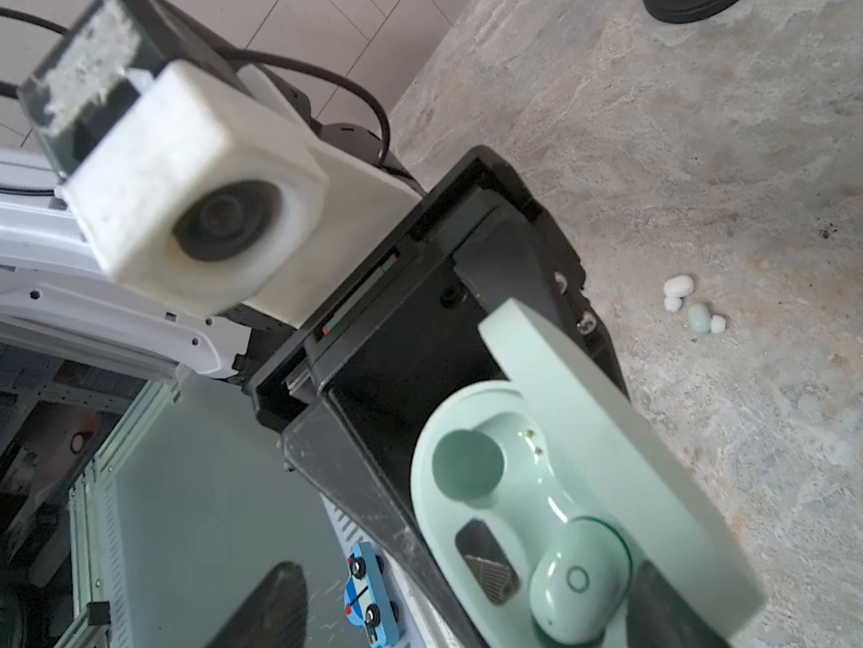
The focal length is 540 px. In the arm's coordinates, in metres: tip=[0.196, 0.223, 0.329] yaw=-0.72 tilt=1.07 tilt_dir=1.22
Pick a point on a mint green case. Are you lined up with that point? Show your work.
Mint green case: at (554, 518)
Going straight down, the gripper lands at: (513, 587)
Gap right in the image ≈ 0.010 m
Gap up in the image ≈ 0.011 m
Image right, in the arm's axes = (cos(yaw), sin(yaw)) = (cos(-0.72), sin(-0.72)) = (0.752, -0.659)
Image up, in the arm's axes = (-sin(yaw), cos(yaw)) = (0.659, 0.752)
Move = gap right · image right + gap up · image up = 0.010 · (0.752, -0.659) + 0.011 · (0.659, 0.752) = (0.015, 0.002) m
Target = tip + move = (0.196, 0.223) + (0.015, 0.002) = (0.211, 0.225) m
Distance to move = √(0.015² + 0.002²) = 0.015 m
Lined up (within 0.02 m)? 0.015 < 0.02, so yes
